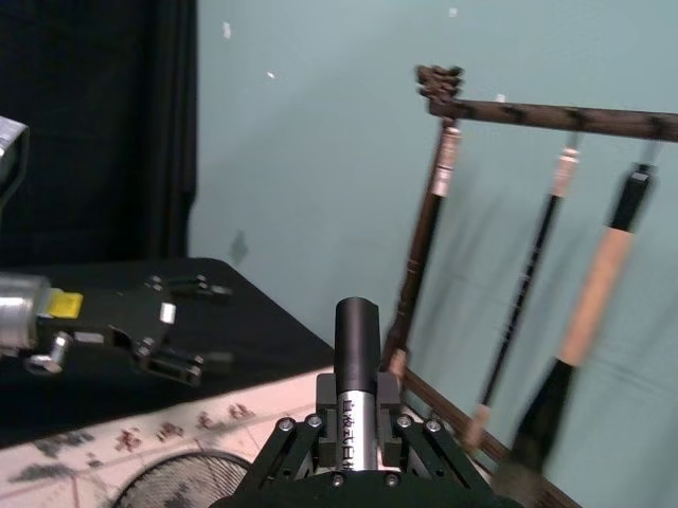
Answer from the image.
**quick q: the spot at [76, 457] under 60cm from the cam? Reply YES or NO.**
YES

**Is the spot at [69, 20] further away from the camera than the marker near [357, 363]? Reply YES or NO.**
YES

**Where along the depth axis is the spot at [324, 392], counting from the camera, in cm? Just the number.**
15.6

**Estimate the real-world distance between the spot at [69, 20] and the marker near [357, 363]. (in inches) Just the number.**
36.1

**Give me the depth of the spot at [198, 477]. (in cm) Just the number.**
26.0

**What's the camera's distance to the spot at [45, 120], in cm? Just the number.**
78.3

